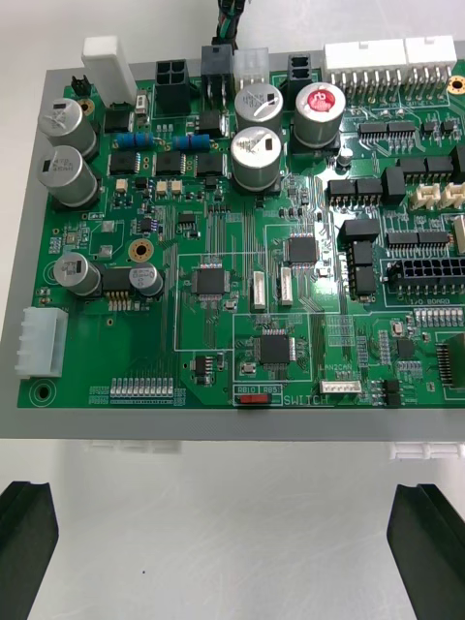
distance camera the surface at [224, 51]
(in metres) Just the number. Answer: 0.148
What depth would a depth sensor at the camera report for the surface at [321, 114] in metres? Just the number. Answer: 0.132
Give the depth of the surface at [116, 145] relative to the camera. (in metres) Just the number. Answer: 0.153
